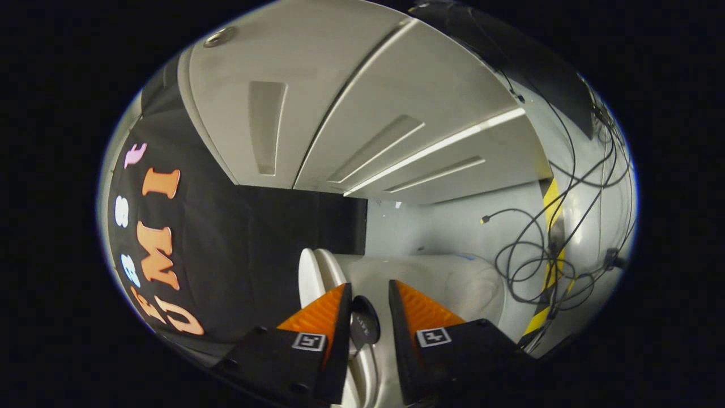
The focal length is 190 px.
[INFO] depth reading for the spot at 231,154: 17.1 cm
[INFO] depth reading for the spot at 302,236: 103.3 cm
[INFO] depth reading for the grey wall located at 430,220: 62.0 cm
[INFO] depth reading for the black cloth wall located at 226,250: 76.3 cm
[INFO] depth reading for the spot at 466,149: 15.9 cm
